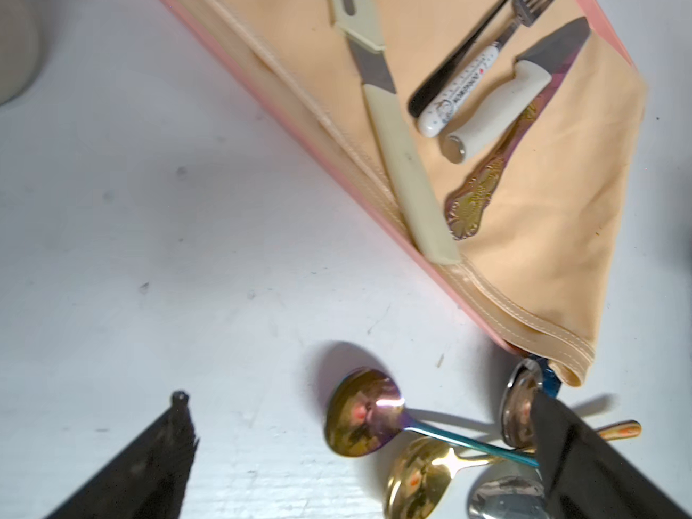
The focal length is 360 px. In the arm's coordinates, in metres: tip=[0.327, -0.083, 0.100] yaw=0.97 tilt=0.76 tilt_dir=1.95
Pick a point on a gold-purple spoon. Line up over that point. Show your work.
Gold-purple spoon: at (364, 420)
Going straight down, the gripper lands at: (278, 348)
Gap right in the picture ≈ 0.036 m
Gap up in the picture ≈ -0.030 m
Picture right, in the arm's axes = (cos(yaw), sin(yaw)) = (cos(0.97), sin(0.97)) = (0.565, 0.825)
Picture up, in the arm's axes = (-sin(yaw), cos(yaw)) = (-0.825, 0.565)
Move = gap right × picture right + gap up × picture up = 0.036 × (0.565, 0.825) + (-0.030) × (-0.825, 0.565) = (0.045, 0.013) m
Goal = tip + move = (0.327, -0.083) + (0.045, 0.013) = (0.372, -0.070) m
Distance to move = √(0.045² + 0.013²) = 0.047 m
Lined up already (within 0.02 m)? 0.047 ≥ 0.02, so no
